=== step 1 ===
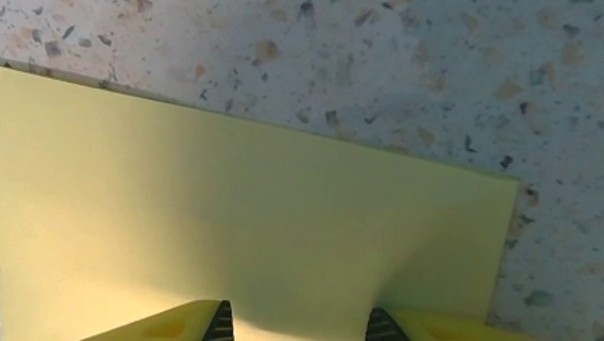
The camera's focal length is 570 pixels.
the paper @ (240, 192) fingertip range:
1.0 inches.
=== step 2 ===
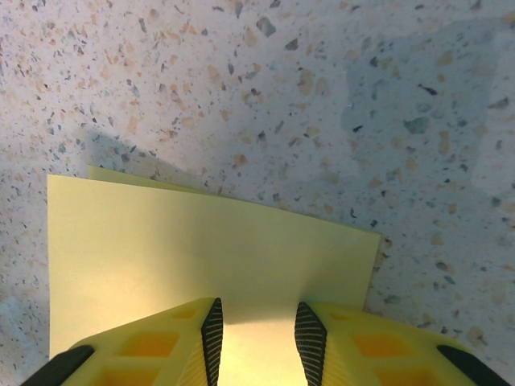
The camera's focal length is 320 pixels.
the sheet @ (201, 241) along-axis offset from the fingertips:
0.5 inches.
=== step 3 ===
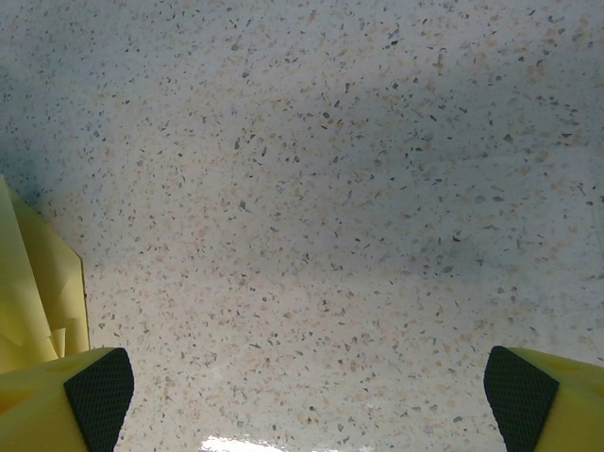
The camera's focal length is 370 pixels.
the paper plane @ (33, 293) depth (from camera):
7.9 inches.
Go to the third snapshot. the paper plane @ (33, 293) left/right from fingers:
Left by 5.9 inches.
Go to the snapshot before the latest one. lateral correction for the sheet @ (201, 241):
Left by 0.7 inches.
